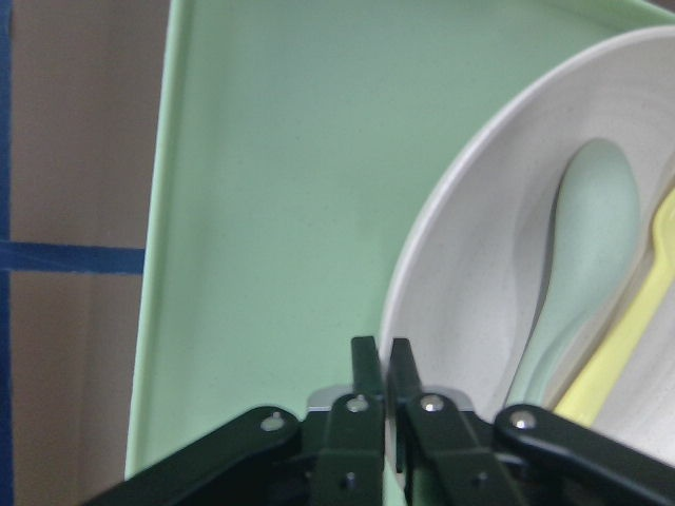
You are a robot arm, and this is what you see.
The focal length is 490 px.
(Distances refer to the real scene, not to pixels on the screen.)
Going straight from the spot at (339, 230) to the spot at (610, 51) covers 113 millimeters.
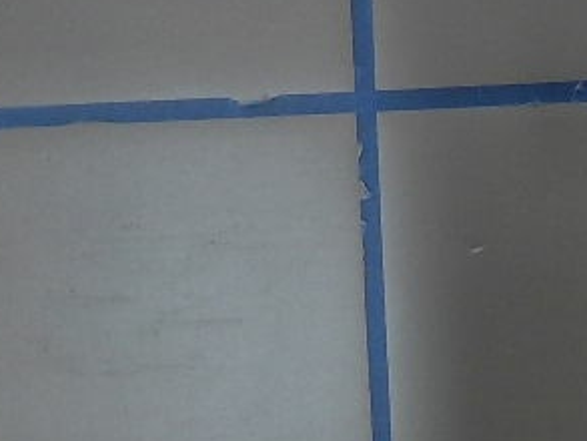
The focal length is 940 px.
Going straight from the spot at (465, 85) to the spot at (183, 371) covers 199 millimeters.
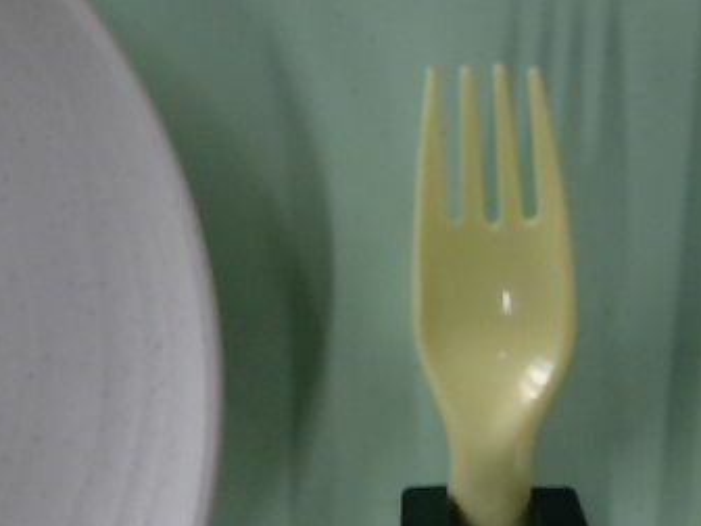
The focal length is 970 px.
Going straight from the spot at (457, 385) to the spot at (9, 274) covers 84 millimeters.
